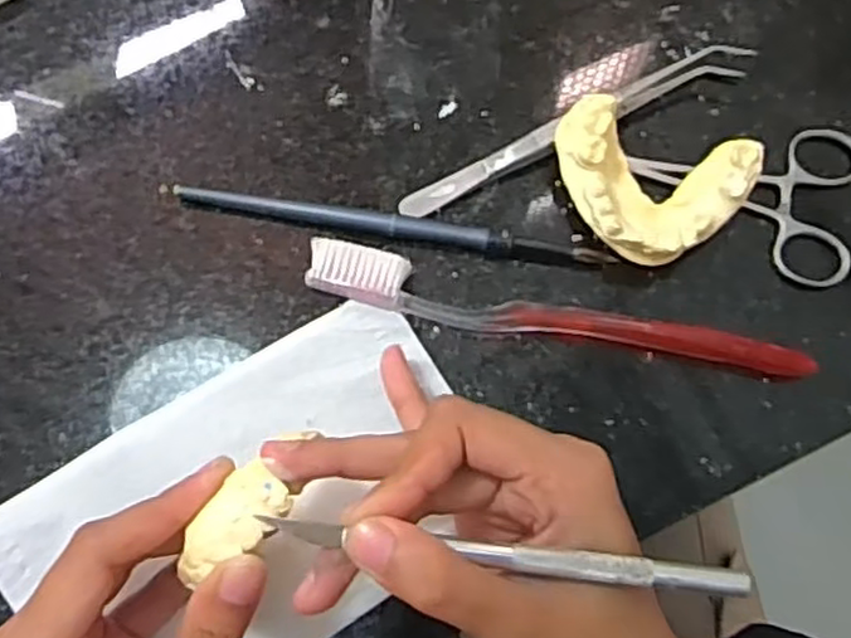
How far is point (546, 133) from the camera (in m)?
0.326
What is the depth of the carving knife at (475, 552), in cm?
24.2
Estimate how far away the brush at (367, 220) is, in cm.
32.6
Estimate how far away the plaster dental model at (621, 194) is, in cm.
31.8
